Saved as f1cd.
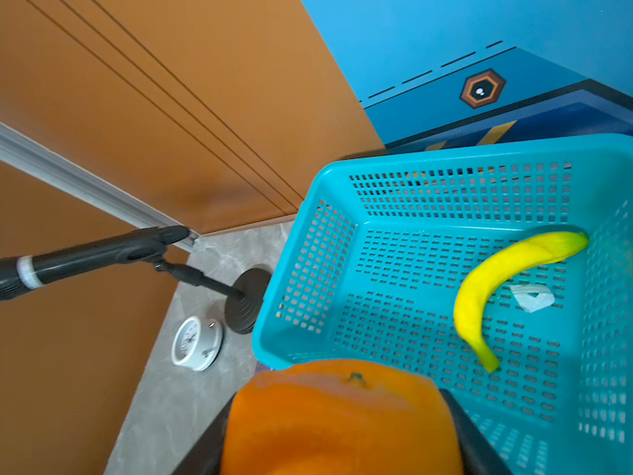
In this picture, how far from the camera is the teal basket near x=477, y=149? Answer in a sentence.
The scene depth at the teal basket near x=477, y=149 is 28.9 centimeters.
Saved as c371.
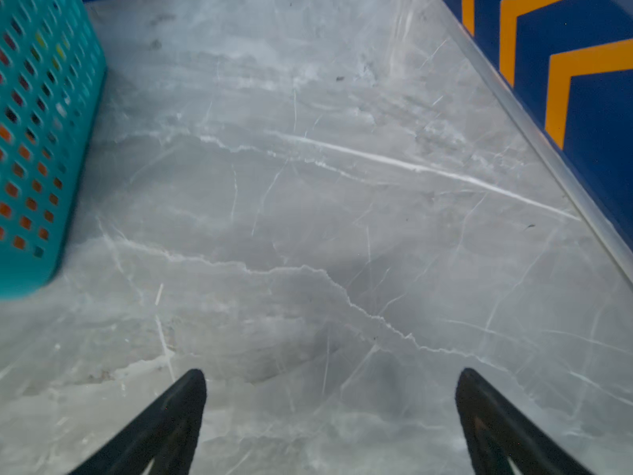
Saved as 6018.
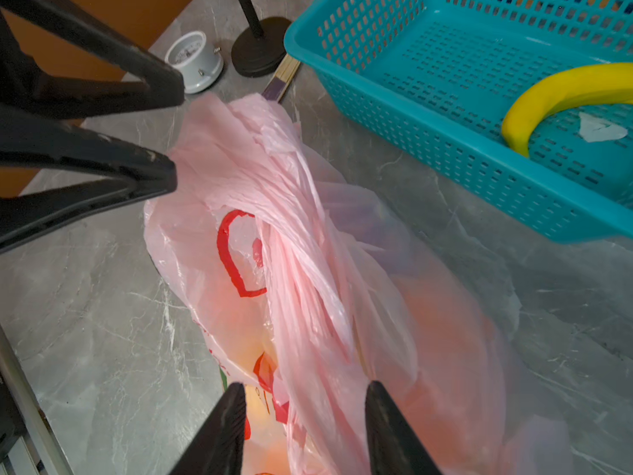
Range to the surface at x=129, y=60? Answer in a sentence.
The camera sees the surface at x=129, y=60 at a depth of 10.4 centimeters.
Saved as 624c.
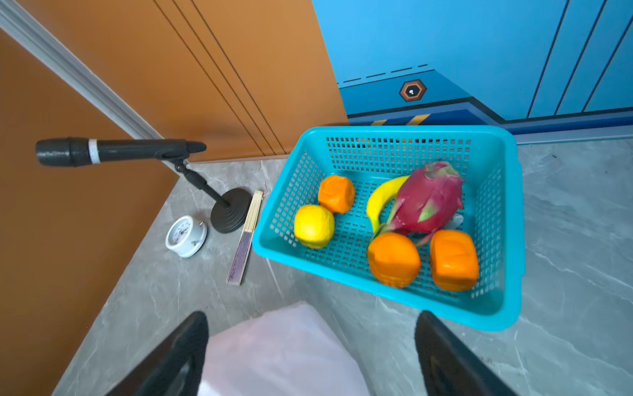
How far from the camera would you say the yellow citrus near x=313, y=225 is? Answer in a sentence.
In camera coordinates, the yellow citrus near x=313, y=225 has a depth of 42.3 centimeters.
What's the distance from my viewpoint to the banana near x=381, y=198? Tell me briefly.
The banana near x=381, y=198 is at a depth of 44.7 centimeters.
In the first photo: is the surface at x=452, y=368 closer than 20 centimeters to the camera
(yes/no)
No
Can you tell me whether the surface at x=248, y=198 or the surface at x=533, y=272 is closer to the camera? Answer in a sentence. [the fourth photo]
Between the surface at x=248, y=198 and the surface at x=533, y=272, the one closer to the camera is the surface at x=533, y=272.
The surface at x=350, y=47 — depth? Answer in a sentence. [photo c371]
The surface at x=350, y=47 lies at roughly 23.8 centimeters from the camera.
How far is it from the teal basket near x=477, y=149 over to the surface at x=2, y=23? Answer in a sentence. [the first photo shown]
A string stretched from the teal basket near x=477, y=149 to the surface at x=2, y=23 would measure 57.6 centimeters.
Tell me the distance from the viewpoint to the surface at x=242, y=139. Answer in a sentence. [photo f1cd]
The distance from the camera to the surface at x=242, y=139 is 47.4 centimeters.
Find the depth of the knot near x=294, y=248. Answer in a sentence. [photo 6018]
Looking through the camera, the knot near x=294, y=248 is about 12.4 centimeters away.
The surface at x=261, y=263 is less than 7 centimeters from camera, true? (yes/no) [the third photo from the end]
No
